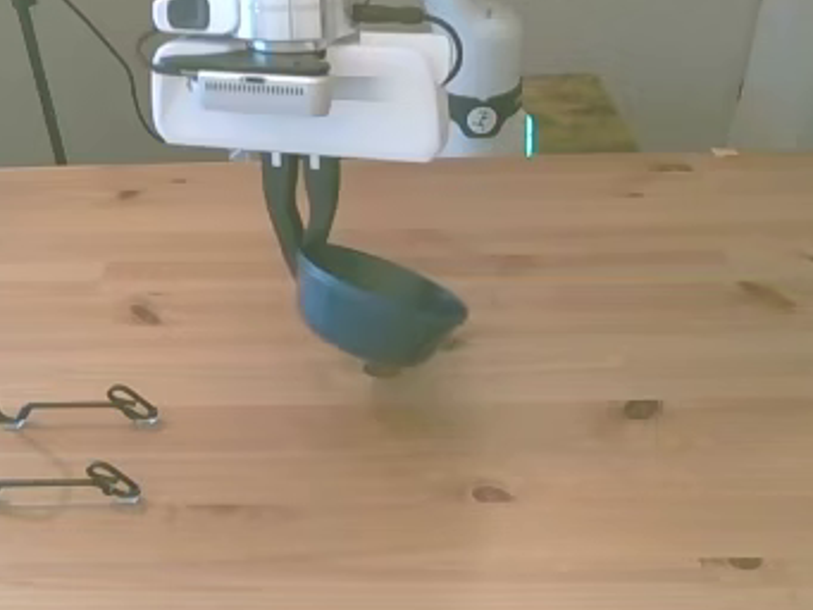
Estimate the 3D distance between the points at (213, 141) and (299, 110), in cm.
6.8
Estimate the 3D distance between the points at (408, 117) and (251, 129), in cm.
10.9
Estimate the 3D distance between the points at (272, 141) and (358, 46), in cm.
8.8
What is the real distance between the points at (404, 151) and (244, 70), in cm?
11.6
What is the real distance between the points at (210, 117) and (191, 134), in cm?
2.0
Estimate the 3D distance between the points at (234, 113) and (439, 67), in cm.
14.0
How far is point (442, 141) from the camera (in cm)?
59.5
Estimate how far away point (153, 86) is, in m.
0.623
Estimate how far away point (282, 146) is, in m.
0.621
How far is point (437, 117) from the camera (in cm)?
58.4
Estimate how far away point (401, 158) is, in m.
0.602
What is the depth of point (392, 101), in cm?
58.8
